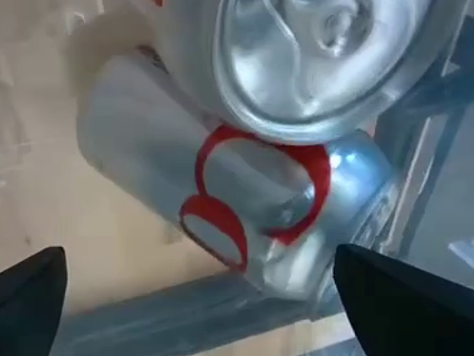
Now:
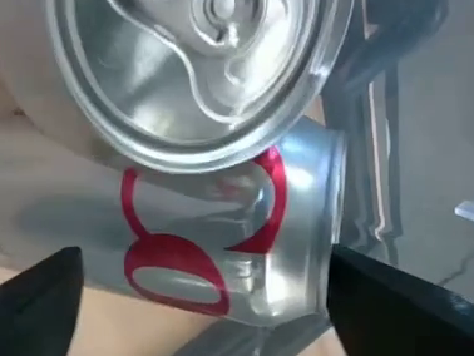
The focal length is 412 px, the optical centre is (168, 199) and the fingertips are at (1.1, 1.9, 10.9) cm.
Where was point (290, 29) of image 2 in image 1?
[380, 55]
